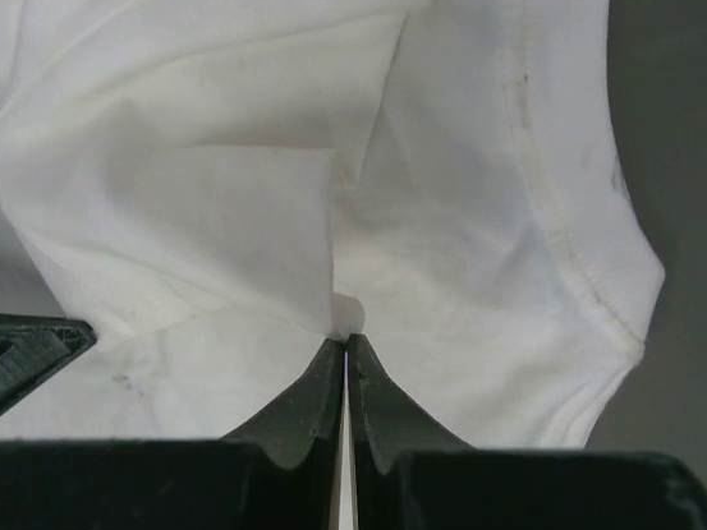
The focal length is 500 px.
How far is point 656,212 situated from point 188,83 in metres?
0.163

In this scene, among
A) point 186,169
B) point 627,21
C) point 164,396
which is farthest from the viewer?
point 164,396

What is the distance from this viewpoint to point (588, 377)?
0.176 m

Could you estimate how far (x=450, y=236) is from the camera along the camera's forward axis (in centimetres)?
17.7

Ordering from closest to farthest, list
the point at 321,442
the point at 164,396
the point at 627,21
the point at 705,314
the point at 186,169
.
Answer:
the point at 321,442 < the point at 627,21 < the point at 705,314 < the point at 186,169 < the point at 164,396

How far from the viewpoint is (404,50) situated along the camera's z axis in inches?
6.00

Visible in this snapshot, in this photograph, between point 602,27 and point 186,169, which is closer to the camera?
point 602,27

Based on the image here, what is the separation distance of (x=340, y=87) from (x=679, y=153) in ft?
0.342

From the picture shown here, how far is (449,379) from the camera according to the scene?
0.203 metres

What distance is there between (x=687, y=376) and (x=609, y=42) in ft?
0.390

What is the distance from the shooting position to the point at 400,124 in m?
0.164

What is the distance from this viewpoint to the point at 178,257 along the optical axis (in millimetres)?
200

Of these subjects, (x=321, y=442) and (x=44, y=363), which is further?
(x=44, y=363)

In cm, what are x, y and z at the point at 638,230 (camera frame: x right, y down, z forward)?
(8.9, -1.1, 15.5)

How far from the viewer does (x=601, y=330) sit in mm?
166

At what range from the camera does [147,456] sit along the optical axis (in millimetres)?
33

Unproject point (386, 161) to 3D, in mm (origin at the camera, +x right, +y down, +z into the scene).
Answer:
(11, -35, 172)

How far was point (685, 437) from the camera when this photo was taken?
18.9 cm

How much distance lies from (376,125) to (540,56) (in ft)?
0.176

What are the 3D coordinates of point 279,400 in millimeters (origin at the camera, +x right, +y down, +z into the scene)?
(-14, 25, 94)

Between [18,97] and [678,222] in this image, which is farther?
[18,97]

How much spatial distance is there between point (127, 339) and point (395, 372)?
146 millimetres
